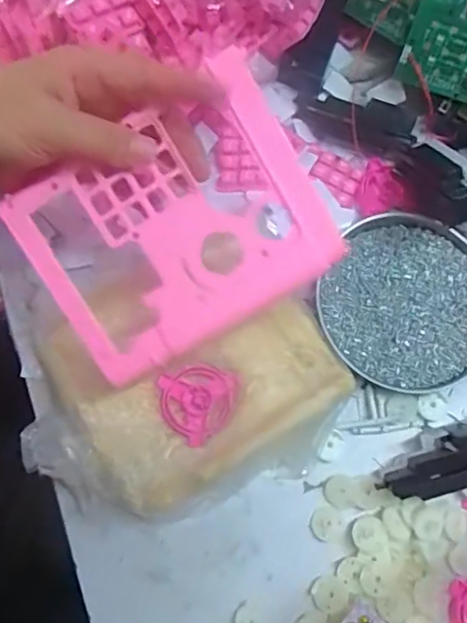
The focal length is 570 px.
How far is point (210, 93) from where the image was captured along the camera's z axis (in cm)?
30.0

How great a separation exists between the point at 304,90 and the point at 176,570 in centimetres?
38.2

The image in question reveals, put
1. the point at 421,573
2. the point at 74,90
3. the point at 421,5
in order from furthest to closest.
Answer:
the point at 421,5 > the point at 421,573 > the point at 74,90

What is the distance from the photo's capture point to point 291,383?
389 millimetres

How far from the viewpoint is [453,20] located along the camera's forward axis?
0.432m

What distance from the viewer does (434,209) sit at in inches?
16.98

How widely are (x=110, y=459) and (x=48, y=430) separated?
4.6cm

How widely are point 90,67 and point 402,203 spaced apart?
0.259 m

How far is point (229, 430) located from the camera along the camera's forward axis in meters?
0.382

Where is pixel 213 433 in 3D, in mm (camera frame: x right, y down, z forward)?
(-14, 84, 383)

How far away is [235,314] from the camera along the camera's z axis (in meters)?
0.330

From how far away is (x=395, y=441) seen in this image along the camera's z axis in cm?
40.7

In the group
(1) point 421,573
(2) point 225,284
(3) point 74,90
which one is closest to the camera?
(3) point 74,90

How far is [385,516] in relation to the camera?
38.4cm

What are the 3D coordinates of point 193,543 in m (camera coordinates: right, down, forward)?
(-0.027, 0.159, 0.380)

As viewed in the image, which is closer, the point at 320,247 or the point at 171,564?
the point at 320,247

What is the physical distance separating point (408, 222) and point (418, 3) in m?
0.165

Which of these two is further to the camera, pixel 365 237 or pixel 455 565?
pixel 365 237

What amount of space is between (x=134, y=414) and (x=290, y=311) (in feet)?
0.431

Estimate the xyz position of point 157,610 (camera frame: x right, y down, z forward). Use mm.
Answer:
(-50, 198, 368)

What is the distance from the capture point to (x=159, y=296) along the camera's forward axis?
0.326 m

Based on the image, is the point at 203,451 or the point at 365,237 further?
the point at 365,237

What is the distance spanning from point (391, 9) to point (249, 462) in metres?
0.364
